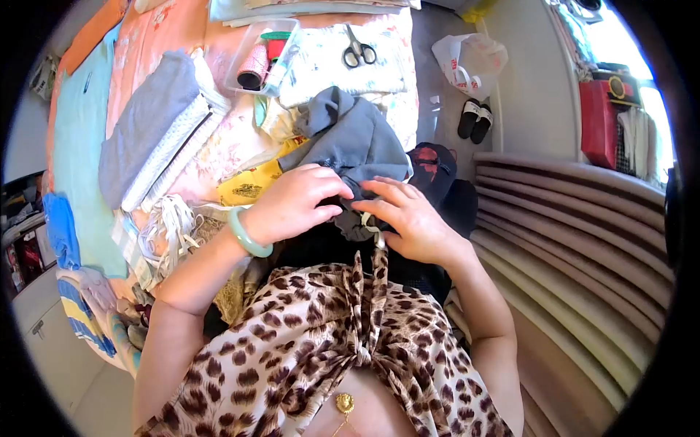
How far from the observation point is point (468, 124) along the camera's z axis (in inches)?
38.34

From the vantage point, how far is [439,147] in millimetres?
497

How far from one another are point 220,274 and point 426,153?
0.446 meters

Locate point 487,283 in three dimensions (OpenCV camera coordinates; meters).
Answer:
(0.218, 0.100, 0.272)

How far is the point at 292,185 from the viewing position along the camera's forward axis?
254mm

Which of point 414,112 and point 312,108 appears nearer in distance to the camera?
point 312,108

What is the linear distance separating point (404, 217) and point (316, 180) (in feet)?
0.399

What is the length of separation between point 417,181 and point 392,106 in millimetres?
169

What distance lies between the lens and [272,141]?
417 millimetres

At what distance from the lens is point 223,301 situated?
0.431 m

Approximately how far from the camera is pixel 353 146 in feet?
1.220

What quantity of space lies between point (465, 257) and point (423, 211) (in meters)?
0.089

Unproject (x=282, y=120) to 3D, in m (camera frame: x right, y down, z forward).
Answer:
(-0.111, -0.185, 0.390)

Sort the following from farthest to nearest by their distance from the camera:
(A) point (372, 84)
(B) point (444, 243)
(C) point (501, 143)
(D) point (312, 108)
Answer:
(C) point (501, 143), (A) point (372, 84), (D) point (312, 108), (B) point (444, 243)

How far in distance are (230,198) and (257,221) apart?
21.3cm

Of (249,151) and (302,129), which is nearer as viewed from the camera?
(302,129)

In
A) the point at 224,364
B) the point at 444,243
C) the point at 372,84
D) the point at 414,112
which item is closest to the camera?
the point at 224,364

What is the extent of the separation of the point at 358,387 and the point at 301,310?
0.103 metres

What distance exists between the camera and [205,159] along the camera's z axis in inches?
16.00

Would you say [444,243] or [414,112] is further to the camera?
[414,112]

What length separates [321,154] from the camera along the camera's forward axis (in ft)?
1.179

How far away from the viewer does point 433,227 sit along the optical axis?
11.01 inches

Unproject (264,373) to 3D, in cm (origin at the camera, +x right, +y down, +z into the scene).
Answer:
(-6.5, 13.3, 14.8)
